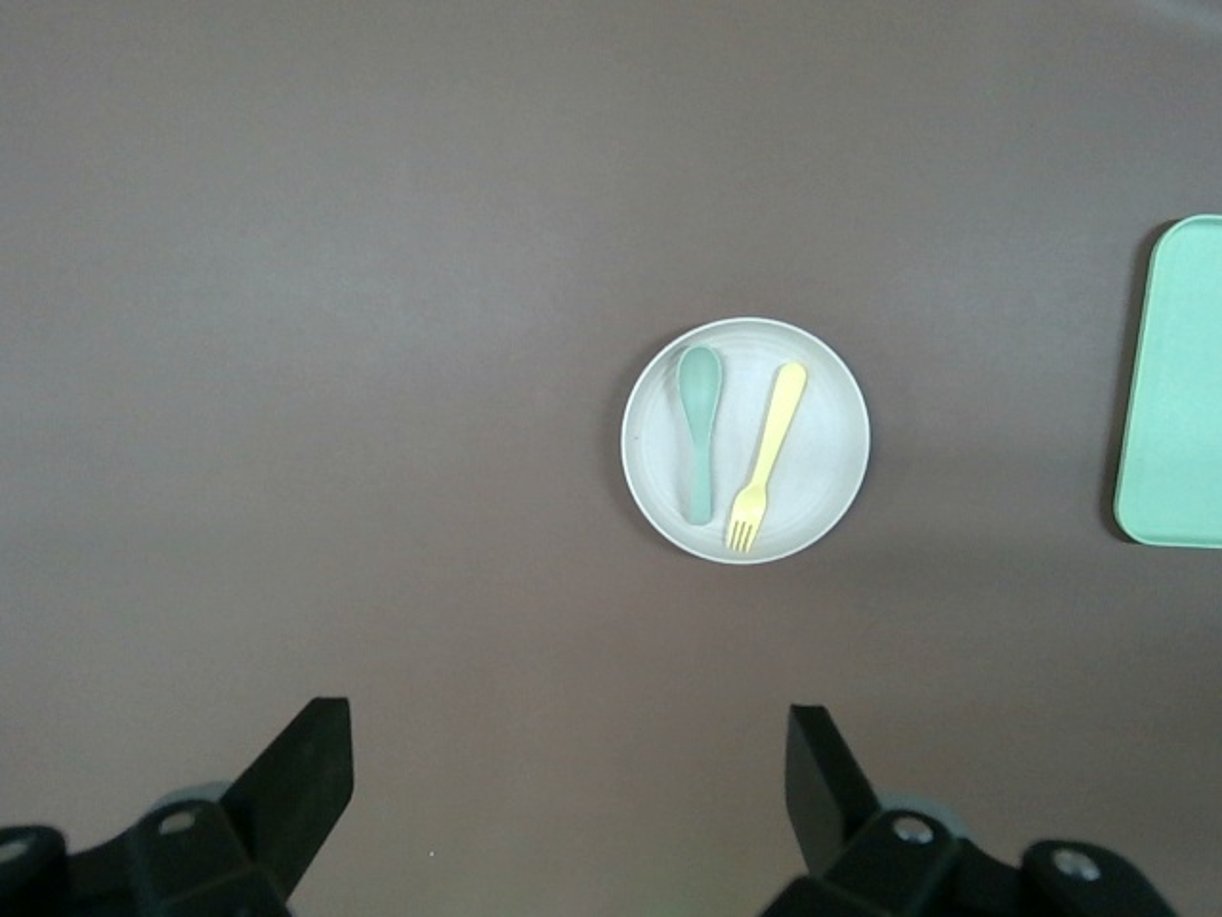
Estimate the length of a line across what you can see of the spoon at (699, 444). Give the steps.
Real size ≈ 14.7 cm
Opposite edges: (699, 346), (699, 524)
Apparent size = 524 − 346 = 178 px
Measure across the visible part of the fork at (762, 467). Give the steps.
Real size ≈ 16.0 cm
Opposite edges: (735, 548), (797, 364)
Apparent size = √((797 − 735)² + (548 − 364)²) = 194 px
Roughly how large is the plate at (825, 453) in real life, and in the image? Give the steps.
Real size ≈ 20.1 cm
Opposite edges: (621, 440), (869, 440)
Apparent size = 869 − 621 = 248 px
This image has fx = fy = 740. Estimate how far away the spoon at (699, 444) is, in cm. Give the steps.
Depth = focal length × real size ÷ apparent size = 740 × 14.7 ÷ 178 = 61.1 cm
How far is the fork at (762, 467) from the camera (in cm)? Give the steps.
Depth = focal length × real size ÷ apparent size = 740 × 16.0 ÷ 194 = 61.0 cm
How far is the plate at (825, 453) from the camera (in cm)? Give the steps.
Depth = focal length × real size ÷ apparent size = 740 × 20.1 ÷ 248 = 60.0 cm
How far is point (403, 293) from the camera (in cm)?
60.7
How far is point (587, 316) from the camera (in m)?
0.608
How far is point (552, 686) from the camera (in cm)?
65.0
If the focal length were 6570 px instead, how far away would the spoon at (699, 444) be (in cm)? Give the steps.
Depth = focal length × real size ÷ apparent size = 6570 × 14.7 ÷ 178 = 542.6 cm
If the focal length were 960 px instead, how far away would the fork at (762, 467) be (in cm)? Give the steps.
Depth = focal length × real size ÷ apparent size = 960 × 16.0 ÷ 194 = 79.2 cm
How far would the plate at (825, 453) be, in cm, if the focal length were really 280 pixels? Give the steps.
Depth = focal length × real size ÷ apparent size = 280 × 20.1 ÷ 248 = 22.7 cm
